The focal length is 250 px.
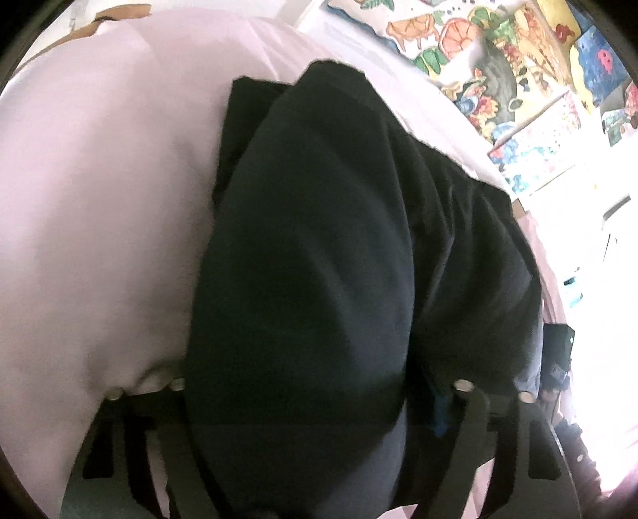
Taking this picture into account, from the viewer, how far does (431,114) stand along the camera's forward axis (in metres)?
0.447

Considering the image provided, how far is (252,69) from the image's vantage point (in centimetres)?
14.2

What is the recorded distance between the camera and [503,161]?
53.5 centimetres

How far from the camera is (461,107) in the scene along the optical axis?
41.2 cm

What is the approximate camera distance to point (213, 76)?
0.371 feet

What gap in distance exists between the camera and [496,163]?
550mm

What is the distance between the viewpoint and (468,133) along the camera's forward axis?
1.564 feet

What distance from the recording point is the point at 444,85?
0.367 metres
